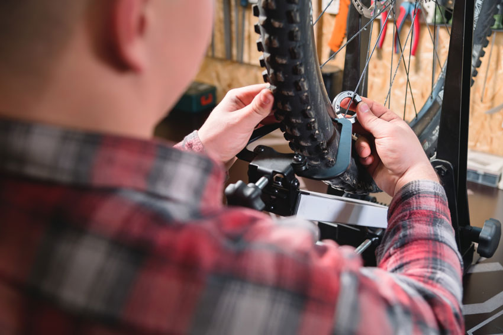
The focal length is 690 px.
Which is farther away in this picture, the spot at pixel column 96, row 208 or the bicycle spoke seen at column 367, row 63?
The bicycle spoke seen at column 367, row 63, it's more distant.

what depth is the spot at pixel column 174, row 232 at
Estimated at 62.2 cm.

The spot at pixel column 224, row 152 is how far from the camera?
Its depth is about 102.9 cm.

